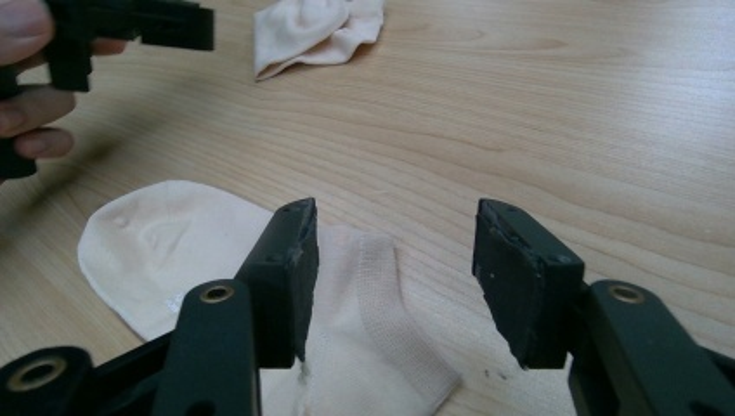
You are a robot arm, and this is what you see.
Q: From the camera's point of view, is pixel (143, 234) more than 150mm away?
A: Yes
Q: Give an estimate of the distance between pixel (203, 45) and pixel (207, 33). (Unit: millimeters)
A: About 7mm, straight-line.
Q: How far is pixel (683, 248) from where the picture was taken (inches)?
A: It's 5.7in away.
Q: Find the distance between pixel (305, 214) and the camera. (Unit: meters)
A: Depth: 0.094m.
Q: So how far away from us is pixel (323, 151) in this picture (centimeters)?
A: 21.9cm from the camera.
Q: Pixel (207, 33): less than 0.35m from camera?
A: Yes
